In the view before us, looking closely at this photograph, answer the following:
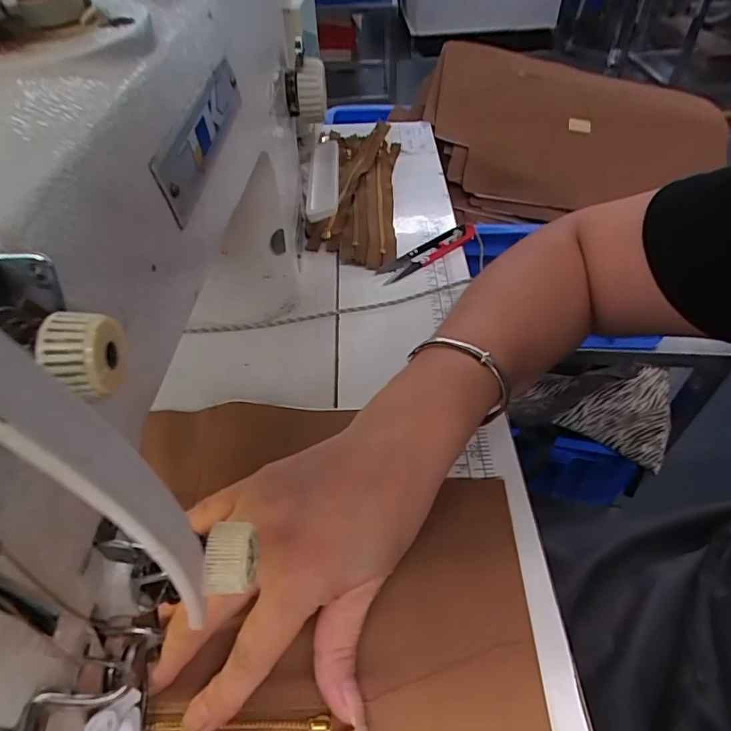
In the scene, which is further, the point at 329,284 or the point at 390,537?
the point at 329,284

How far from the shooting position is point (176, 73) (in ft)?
0.587

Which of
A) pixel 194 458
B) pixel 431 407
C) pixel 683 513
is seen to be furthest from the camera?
pixel 683 513

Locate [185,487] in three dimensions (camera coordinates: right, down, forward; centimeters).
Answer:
(-10.4, 7.0, 29.1)

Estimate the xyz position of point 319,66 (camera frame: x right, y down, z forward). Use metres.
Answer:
(-0.031, -0.204, 0.346)

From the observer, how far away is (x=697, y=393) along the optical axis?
0.788 m

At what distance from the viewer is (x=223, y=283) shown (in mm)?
362

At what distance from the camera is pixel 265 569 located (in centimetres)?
20.5

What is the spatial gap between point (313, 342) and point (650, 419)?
0.600 metres

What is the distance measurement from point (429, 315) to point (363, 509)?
21.1 cm

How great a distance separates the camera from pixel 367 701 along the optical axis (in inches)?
8.93

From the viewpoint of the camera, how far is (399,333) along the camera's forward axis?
0.387 meters

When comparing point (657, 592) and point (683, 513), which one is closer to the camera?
point (657, 592)

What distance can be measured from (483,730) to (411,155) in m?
0.524

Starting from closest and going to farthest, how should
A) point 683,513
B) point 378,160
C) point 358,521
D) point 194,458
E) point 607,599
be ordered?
point 358,521 < point 194,458 < point 607,599 < point 683,513 < point 378,160

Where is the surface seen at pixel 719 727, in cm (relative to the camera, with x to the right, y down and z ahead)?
(21.8, 22.3, 31.3)

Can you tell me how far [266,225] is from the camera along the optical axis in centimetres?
34.5

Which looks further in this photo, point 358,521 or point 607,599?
point 607,599

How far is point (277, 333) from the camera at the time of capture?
388 mm

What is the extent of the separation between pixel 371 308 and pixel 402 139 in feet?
0.929

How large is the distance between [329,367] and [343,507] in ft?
0.514

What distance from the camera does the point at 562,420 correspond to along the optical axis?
0.776 metres

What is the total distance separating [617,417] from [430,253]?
1.571ft
